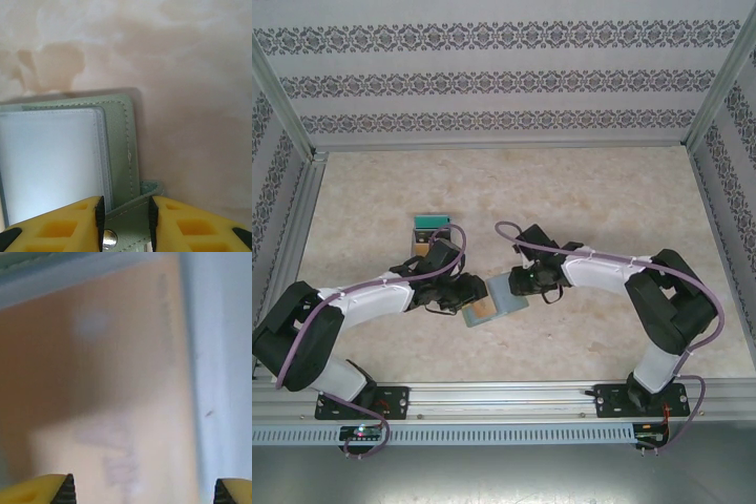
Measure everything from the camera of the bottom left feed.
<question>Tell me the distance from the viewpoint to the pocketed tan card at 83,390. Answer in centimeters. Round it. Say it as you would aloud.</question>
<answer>Eleven centimetres.</answer>
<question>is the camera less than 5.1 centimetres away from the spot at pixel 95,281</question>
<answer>No.</answer>
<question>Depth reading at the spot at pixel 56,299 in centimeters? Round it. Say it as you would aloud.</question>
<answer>Ten centimetres.</answer>
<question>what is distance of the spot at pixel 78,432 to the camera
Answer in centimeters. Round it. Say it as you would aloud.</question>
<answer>Twelve centimetres.</answer>
